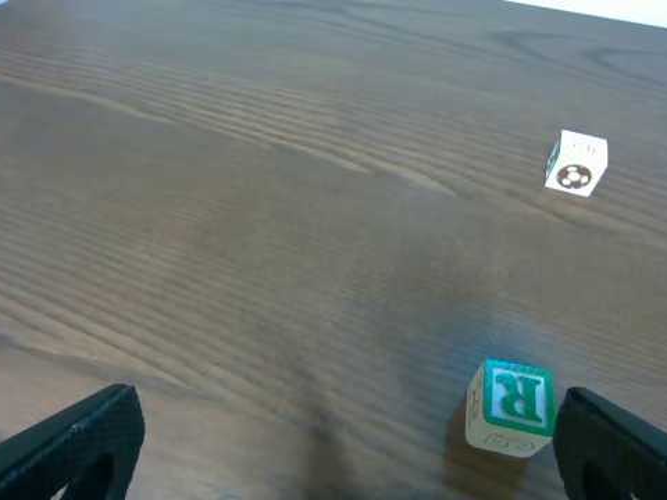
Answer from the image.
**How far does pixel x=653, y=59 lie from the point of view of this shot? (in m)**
0.436 meters

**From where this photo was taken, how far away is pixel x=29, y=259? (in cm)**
27.1 centimeters

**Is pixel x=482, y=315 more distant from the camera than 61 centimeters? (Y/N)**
N

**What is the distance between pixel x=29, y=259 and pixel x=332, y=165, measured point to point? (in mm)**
200 millimeters

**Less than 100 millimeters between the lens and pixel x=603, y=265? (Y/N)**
N

